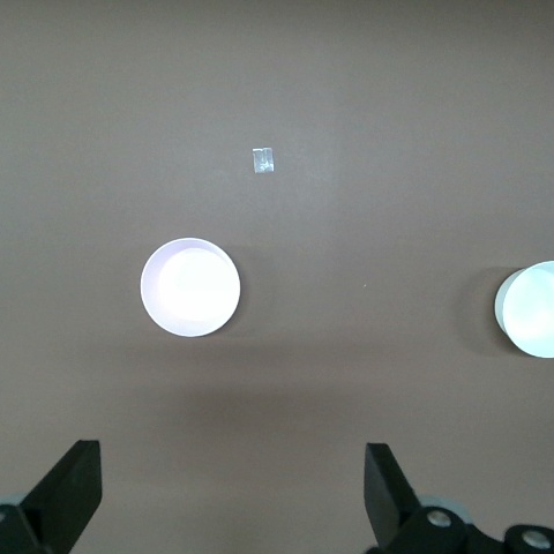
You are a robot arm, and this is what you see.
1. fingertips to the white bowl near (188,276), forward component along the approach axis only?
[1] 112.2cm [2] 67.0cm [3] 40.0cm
[3] 40.0cm
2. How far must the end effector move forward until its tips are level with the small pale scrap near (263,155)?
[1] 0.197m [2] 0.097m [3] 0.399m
[3] 0.399m
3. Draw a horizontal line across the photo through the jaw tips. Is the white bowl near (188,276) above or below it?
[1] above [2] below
[1] above
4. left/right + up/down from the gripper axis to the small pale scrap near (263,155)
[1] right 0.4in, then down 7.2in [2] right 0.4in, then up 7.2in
[2] right 0.4in, then up 7.2in
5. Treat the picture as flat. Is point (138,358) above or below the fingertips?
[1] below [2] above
[2] above
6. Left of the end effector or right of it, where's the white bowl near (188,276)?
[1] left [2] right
[1] left
